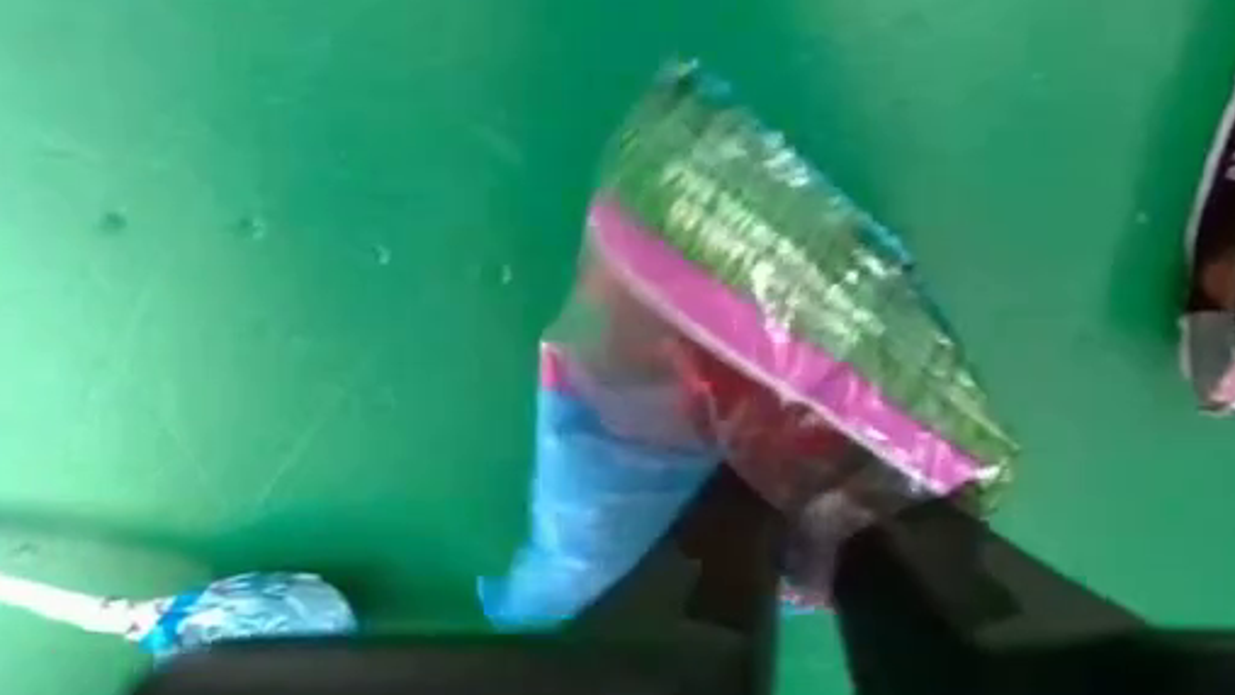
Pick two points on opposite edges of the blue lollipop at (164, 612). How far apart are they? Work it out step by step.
True size: about 4.9 cm
Edges: (6, 606), (356, 621)
Size in pixels = sqrt((356 - 6)^2 + (621 - 606)^2) = 350 px
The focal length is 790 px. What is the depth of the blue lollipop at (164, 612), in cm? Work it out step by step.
Depth = focal length * true size / size in pixels = 790 * 4.9 / 350 = 11.1 cm
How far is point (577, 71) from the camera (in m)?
0.079
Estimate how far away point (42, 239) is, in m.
0.083
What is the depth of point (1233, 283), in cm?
8.9
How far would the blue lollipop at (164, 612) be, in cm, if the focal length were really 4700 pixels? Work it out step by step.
Depth = focal length * true size / size in pixels = 4700 * 4.9 / 350 = 65.8 cm
